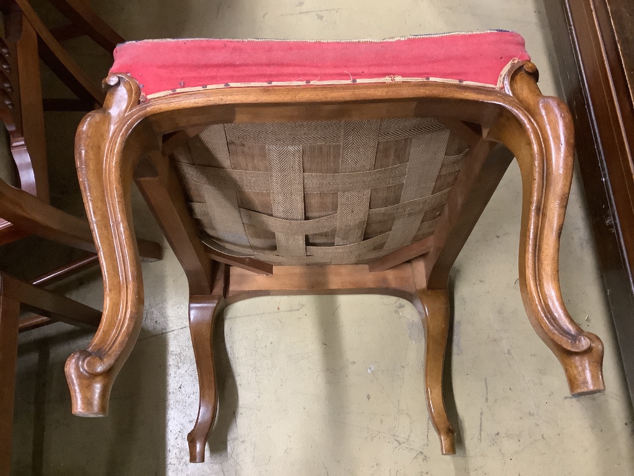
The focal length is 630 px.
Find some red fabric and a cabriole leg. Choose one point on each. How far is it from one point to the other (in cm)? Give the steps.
Red fabric: pixel (316, 59), depth ≈ 64.5 cm
Cabriole leg: pixel (547, 226), depth ≈ 64.3 cm
Difference in the image plane ≈ 29.2 cm
Depth difference = 64.5 - 64.3 = 0.2 cm
Distance = √(difference in the image plane² + depth difference²) = √(29.2² + 0.2²) = 29.2 cm
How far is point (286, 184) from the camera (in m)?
0.852
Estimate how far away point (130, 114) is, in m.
0.643
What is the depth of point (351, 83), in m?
0.636
